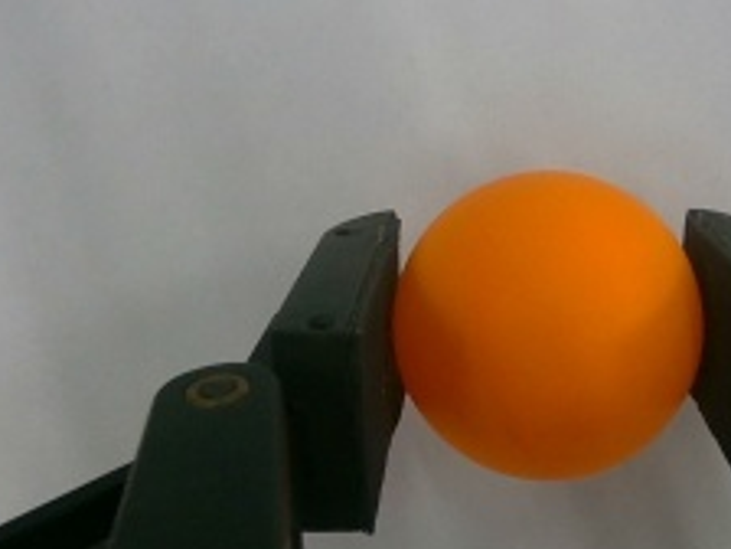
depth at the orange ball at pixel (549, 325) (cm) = 7.9
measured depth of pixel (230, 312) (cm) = 12.5
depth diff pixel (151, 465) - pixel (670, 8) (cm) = -4.8
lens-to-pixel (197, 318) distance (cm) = 12.6
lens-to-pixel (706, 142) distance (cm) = 11.1
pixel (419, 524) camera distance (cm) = 11.6
